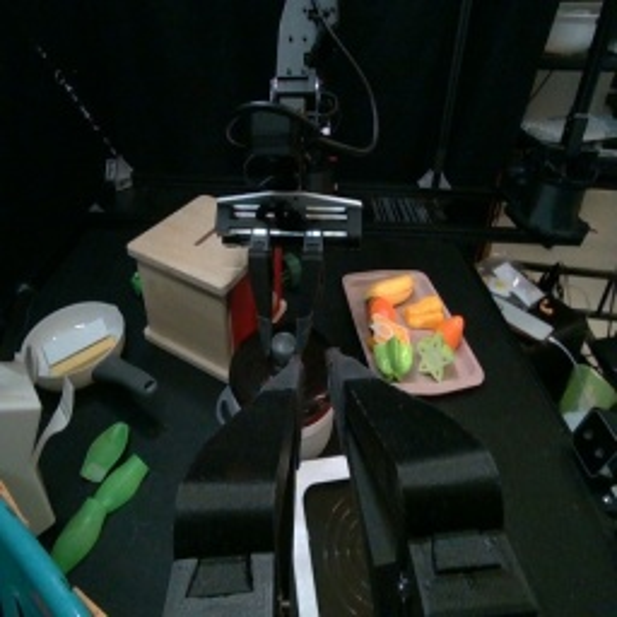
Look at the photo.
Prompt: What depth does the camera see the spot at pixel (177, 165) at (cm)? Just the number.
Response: 100.1

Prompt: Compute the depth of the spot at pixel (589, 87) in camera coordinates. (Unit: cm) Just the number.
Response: 75.6

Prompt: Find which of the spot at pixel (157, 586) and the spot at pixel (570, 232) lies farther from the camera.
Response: spot at pixel (570, 232)

